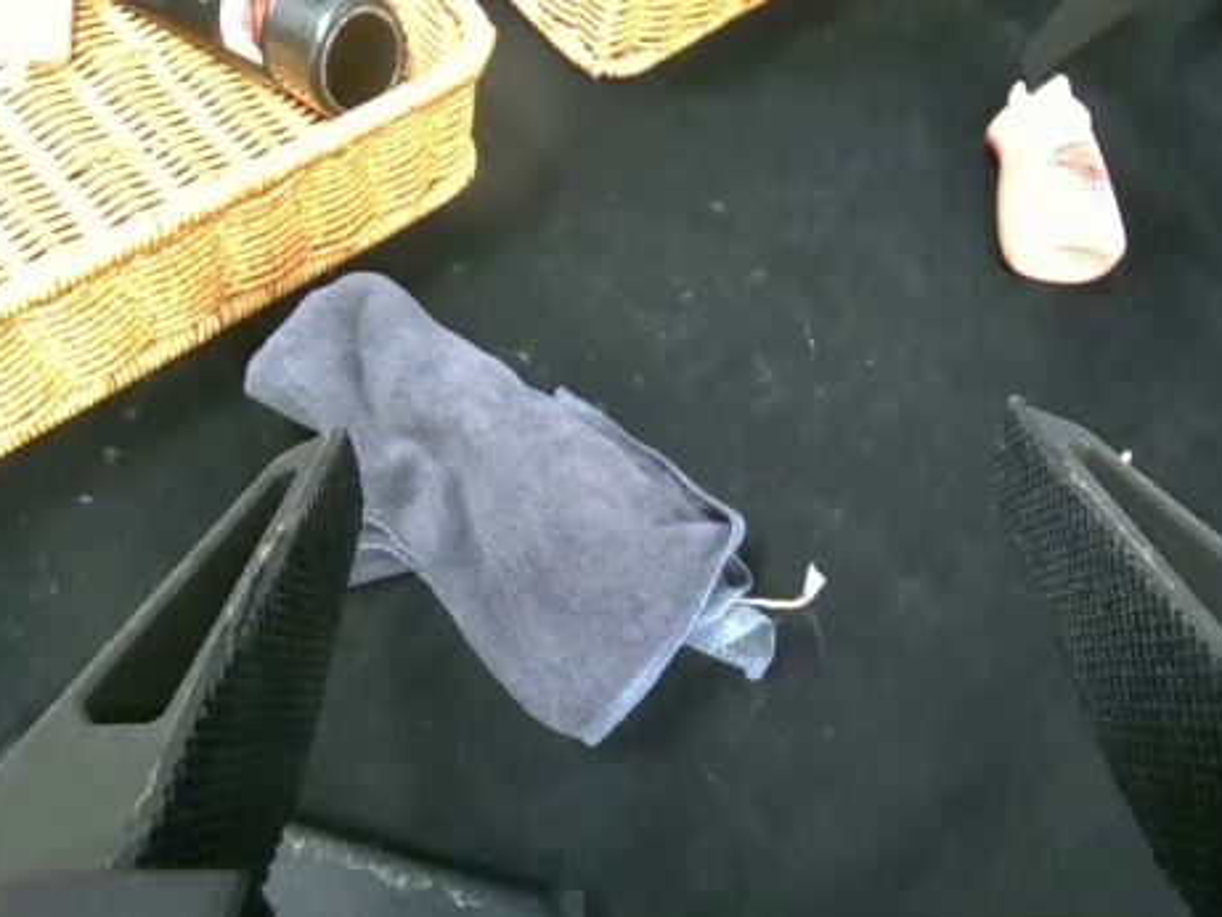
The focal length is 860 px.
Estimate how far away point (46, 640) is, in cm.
26.3
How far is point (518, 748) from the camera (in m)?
0.275
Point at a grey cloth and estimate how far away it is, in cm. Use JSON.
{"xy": [518, 518], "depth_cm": 26.3}
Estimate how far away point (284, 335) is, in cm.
27.1
